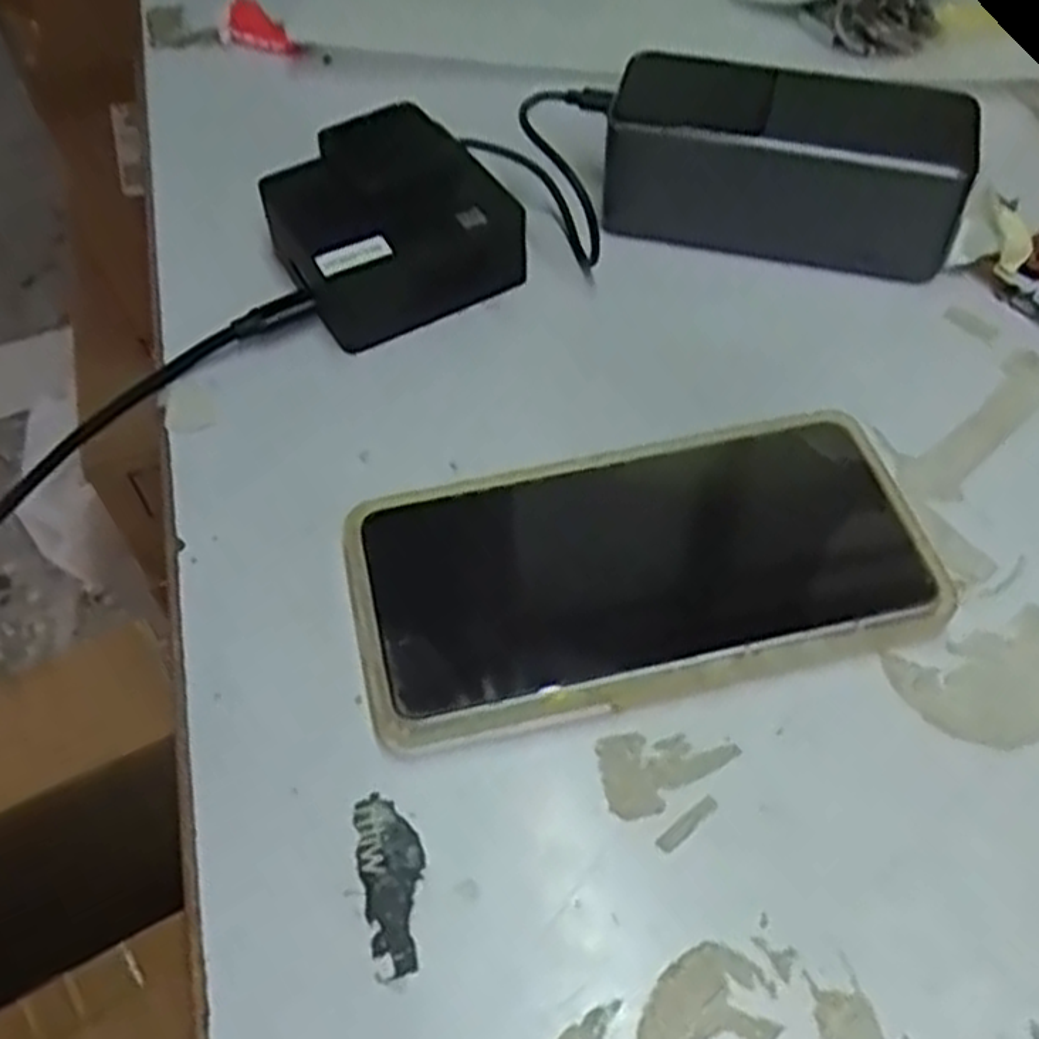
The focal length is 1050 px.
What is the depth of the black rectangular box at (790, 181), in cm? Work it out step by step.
Edges: (605, 136), (972, 186)
Physical size across the line of sight ≈ 14.1 cm
Apparent size = sqrt((972 - 605)^2 + (186 - 136)^2) = 370 px
Depth = focal length * physical size / apparent size = 1050 * 14.1 / 370 = 40.0 cm
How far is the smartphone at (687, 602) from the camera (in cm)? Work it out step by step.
Edges: (356, 638), (921, 525)
Physical size across the line of sight ≈ 17.2 cm
Apparent size = sqrt((921 - 356)^2 + (638 - 525)^2) = 576 px
Depth = focal length * physical size / apparent size = 1050 * 17.2 / 576 = 31.4 cm
